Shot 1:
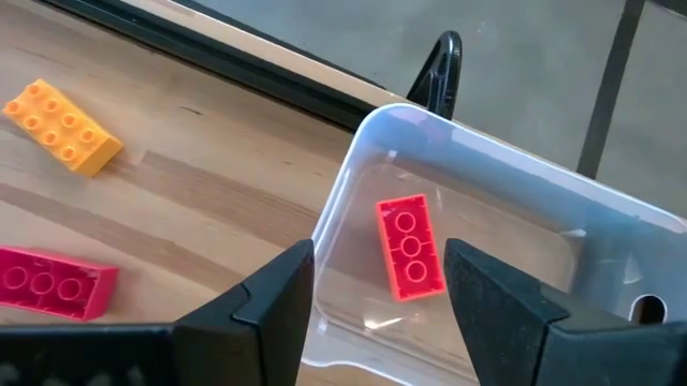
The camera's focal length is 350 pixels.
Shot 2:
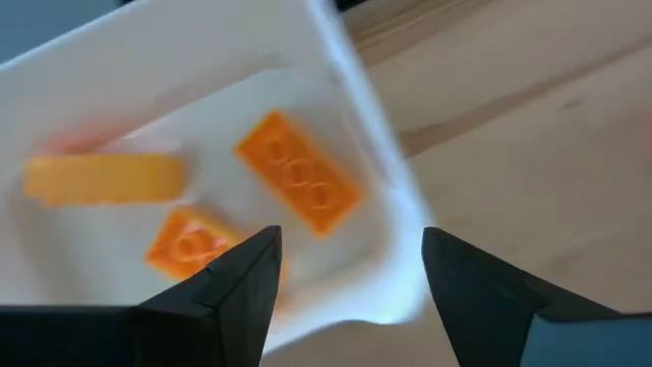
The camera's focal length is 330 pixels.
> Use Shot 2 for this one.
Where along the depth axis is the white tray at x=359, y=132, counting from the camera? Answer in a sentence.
It's about 7.5in away.
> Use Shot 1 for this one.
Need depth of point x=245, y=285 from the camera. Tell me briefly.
Looks like 2.9in.
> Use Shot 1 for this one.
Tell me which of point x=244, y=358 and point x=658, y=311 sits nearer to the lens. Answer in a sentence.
I'd say point x=244, y=358.
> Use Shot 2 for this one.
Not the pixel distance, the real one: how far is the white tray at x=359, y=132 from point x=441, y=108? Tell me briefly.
Close to 1.9in.
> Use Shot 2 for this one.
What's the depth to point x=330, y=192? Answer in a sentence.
It's roughly 6.5in from the lens.
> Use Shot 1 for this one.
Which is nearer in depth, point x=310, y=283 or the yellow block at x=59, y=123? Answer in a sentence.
Point x=310, y=283 is in front.
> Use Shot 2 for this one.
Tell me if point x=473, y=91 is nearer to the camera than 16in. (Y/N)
Y.
